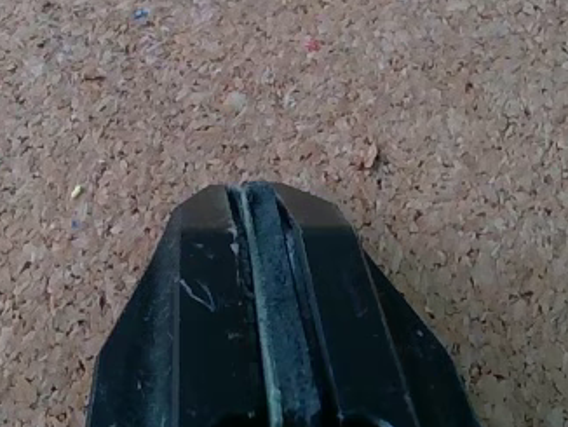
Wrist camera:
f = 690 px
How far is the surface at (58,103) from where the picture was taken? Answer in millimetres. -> 114 mm
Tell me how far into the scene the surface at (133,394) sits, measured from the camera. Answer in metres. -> 0.066 m
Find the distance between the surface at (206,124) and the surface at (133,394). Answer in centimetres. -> 5.9 cm
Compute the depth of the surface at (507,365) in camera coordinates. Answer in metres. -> 0.105 m
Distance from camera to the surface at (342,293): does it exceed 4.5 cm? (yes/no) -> yes
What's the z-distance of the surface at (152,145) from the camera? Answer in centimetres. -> 11.3 cm
